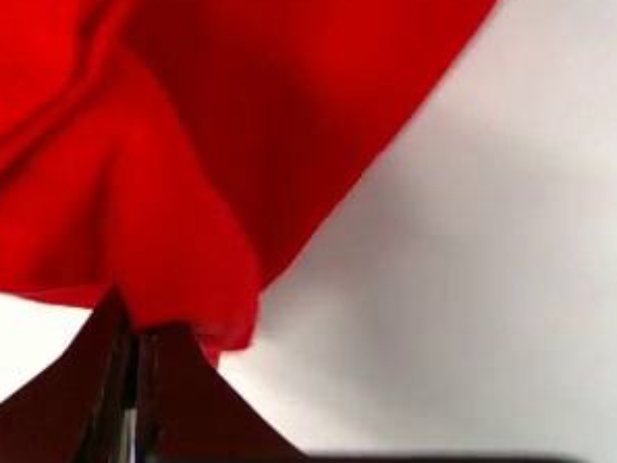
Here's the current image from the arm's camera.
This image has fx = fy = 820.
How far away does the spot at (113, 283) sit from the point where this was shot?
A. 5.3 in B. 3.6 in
A. 5.3 in
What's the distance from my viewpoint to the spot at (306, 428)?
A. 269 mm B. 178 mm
A. 269 mm
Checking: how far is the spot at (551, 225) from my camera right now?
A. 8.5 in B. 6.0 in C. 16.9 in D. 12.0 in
A. 8.5 in
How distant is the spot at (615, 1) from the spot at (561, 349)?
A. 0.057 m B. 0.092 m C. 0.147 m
B. 0.092 m
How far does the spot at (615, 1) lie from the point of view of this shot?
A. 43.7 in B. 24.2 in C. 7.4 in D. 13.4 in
C. 7.4 in
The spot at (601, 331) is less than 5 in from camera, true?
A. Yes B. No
B. No
